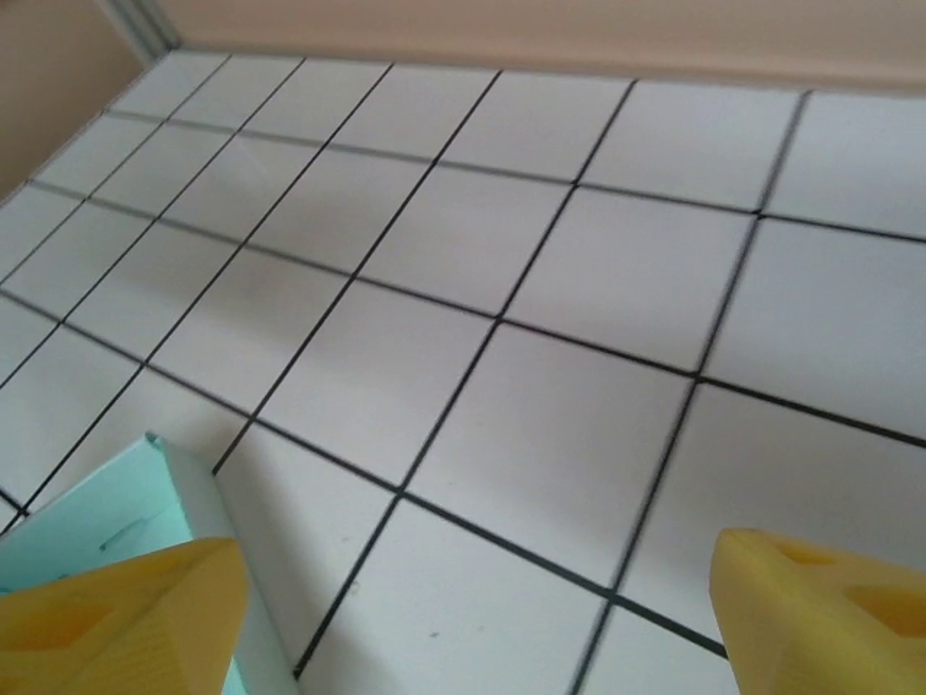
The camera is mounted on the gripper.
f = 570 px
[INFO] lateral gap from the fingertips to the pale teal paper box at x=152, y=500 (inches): left by 6
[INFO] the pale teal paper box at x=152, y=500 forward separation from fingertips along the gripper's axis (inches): 6
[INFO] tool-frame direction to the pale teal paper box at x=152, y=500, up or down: down
